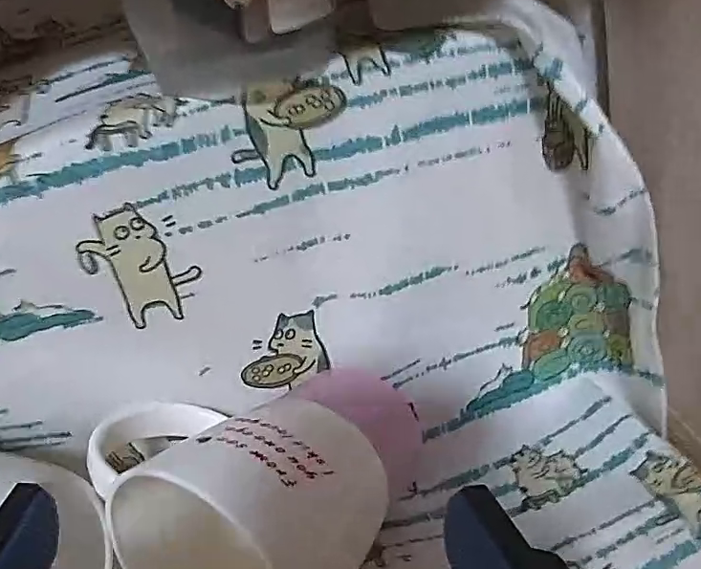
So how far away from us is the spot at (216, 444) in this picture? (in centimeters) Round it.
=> Roughly 17 centimetres.
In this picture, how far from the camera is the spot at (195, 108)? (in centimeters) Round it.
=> Roughly 19 centimetres.
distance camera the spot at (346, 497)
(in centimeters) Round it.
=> Its depth is about 17 centimetres.
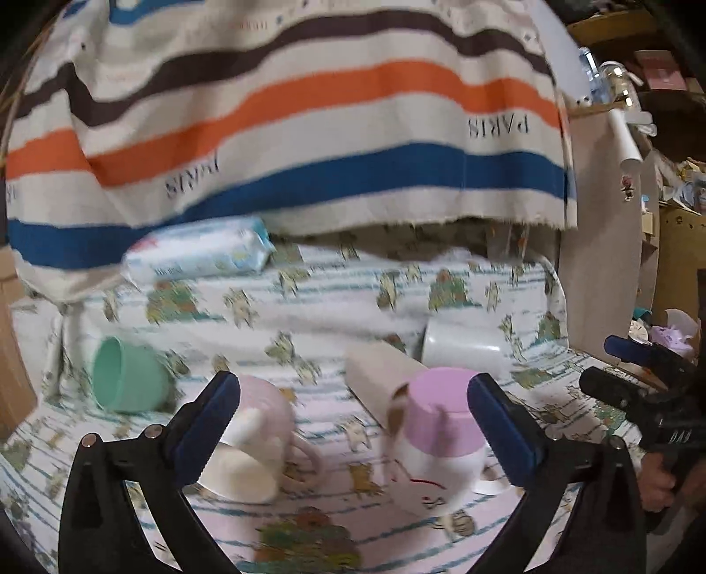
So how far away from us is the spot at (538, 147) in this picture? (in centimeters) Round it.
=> Roughly 31 centimetres.
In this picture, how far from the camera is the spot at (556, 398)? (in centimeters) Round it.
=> Roughly 28 centimetres.
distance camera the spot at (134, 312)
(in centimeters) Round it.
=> Its depth is about 27 centimetres.
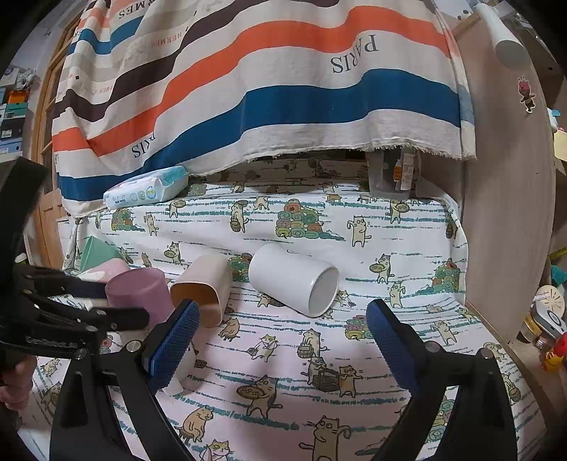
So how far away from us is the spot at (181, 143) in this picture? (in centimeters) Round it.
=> Roughly 40 centimetres.
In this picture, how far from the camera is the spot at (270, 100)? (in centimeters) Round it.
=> Roughly 27 centimetres.
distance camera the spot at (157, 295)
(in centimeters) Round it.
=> Its depth is about 16 centimetres.
